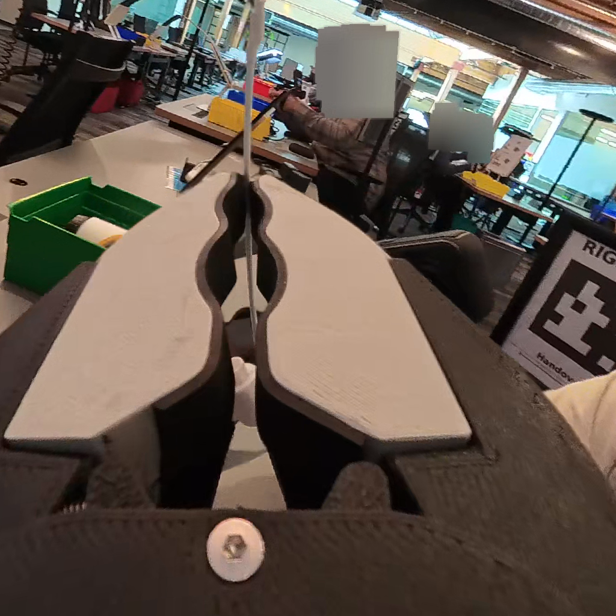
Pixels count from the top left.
the green bin near 54,235 distance to camera:
53.6 cm
depth of the marker sign near 598,310:
87.3 cm
depth of pixel 238,396:
23.6 cm
the green bin near 54,235 ↔ pixel 238,396 distance:
42.0 cm
depth order pixel 405,364 vs pixel 406,170 - farther:
pixel 406,170
camera depth of pixel 95,391:
7.0 cm
range to pixel 438,193:
488.6 cm
